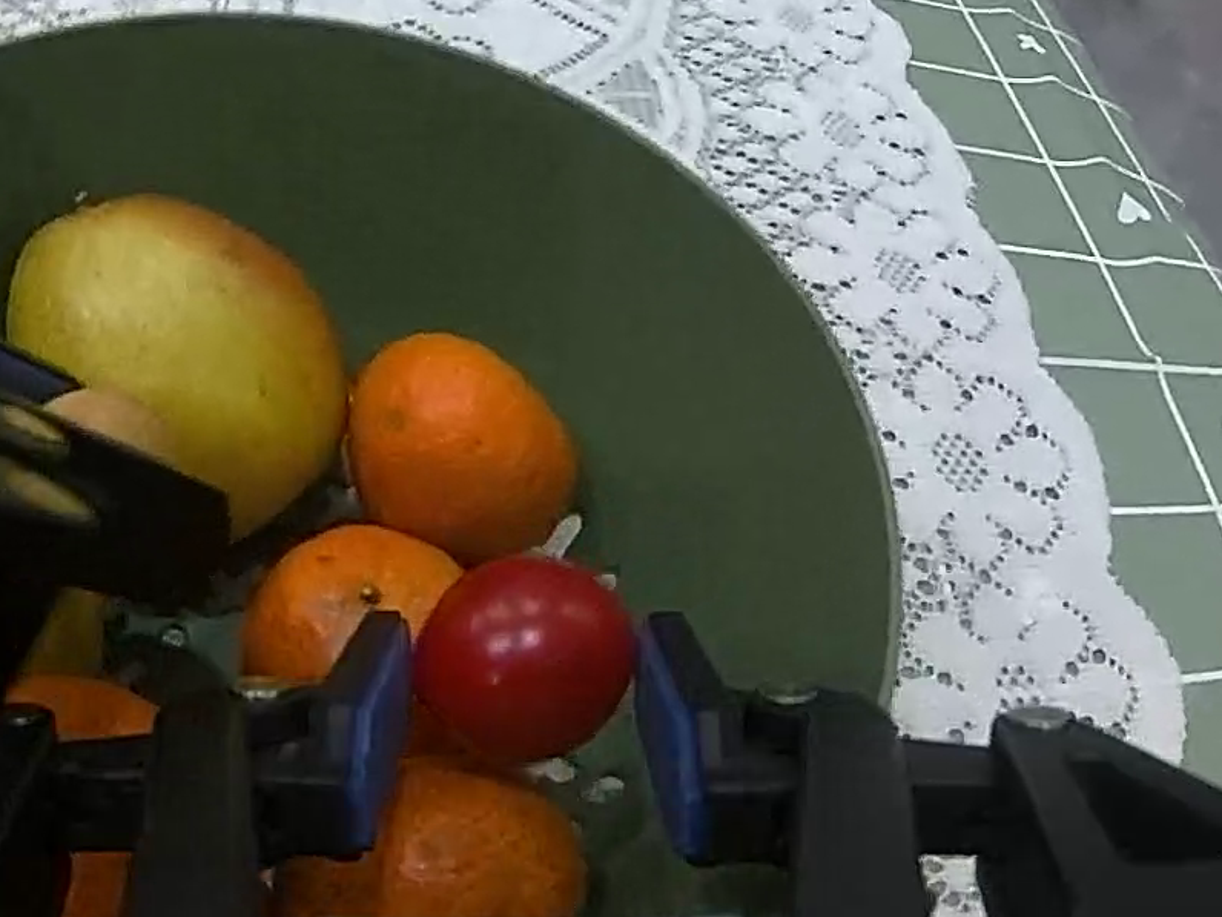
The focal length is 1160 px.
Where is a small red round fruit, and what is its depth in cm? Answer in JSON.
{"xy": [525, 656], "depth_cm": 13.8}
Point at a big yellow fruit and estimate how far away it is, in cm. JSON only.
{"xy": [180, 334], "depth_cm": 18.9}
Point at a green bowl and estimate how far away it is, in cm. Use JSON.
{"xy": [625, 195], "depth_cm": 20.3}
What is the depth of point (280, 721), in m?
0.105
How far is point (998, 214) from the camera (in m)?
0.346
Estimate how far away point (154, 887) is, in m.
0.065
